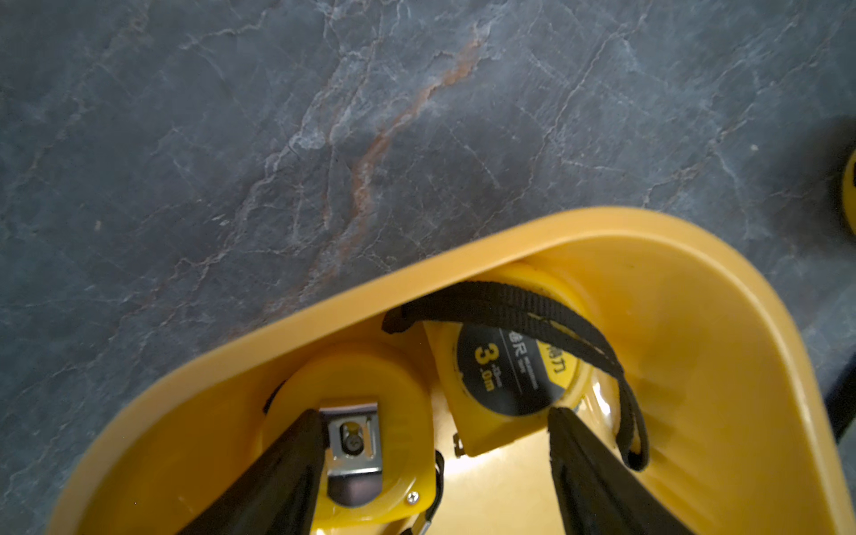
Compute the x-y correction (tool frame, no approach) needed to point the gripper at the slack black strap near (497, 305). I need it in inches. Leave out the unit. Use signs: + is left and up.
(-0.7, +1.5)

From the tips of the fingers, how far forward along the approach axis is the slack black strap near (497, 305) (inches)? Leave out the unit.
0.4

